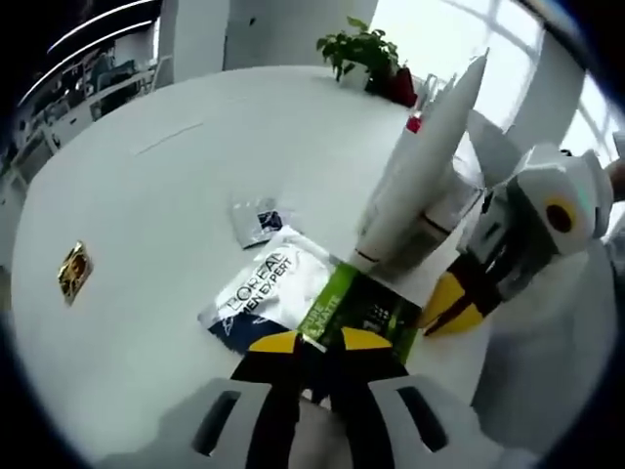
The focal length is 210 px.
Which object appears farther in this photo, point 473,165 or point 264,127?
point 264,127

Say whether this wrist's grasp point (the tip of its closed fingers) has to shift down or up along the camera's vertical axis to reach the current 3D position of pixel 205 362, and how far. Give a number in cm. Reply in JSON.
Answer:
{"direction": "down", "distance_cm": 4.3}

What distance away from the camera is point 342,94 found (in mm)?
599

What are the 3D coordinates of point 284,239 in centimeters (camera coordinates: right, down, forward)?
(-3.0, 0.5, 19.0)

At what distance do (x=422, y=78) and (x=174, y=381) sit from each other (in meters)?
2.508

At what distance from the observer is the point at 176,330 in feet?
0.400

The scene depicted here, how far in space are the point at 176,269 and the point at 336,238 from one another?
157 mm

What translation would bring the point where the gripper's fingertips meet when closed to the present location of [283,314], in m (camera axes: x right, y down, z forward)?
(-0.023, 0.011, 0.027)

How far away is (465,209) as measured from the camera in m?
0.109

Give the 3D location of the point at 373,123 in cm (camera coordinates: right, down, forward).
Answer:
(14.1, -27.6, 45.0)

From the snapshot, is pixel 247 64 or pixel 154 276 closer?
pixel 154 276

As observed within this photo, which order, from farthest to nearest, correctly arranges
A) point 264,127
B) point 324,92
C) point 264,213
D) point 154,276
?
point 324,92, point 264,127, point 264,213, point 154,276

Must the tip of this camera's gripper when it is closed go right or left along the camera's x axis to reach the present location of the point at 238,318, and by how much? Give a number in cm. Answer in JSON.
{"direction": "left", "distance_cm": 5.7}

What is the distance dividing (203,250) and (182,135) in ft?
0.861

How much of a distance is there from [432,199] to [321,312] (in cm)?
11.5

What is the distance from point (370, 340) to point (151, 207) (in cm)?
25.1

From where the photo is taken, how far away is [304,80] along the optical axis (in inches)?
26.17

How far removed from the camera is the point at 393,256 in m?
0.159

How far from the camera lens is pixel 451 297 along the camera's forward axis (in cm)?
12.5

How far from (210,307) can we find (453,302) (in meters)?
0.187

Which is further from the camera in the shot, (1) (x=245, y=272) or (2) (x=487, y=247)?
(1) (x=245, y=272)

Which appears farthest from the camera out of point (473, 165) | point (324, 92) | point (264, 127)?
point (324, 92)

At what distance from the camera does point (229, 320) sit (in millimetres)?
137

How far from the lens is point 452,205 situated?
11.1 centimetres

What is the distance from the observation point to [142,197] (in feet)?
0.615

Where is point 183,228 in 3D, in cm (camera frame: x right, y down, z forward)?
(-13.5, -0.6, 17.8)

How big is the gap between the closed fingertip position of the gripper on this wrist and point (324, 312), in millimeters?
33
